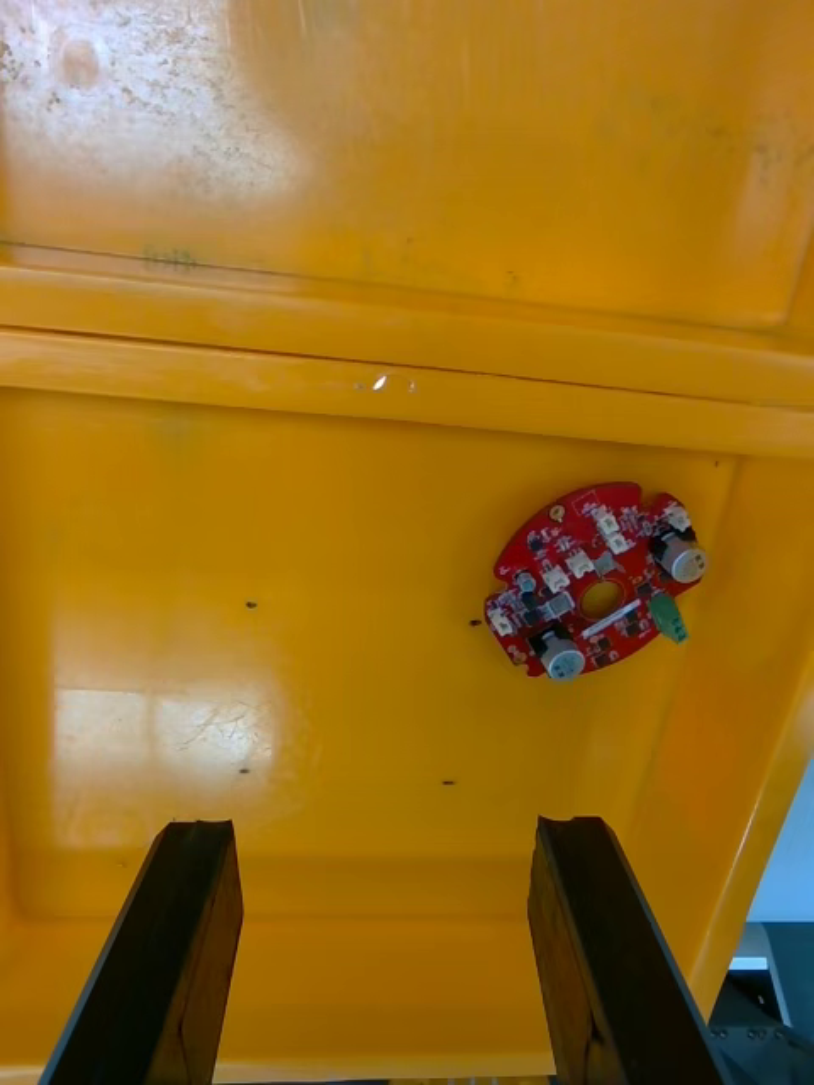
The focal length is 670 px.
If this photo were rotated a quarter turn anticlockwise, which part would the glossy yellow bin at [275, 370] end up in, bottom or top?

bottom

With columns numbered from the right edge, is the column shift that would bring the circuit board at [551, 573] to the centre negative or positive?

positive

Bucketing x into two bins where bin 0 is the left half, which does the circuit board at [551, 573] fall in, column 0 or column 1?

column 1

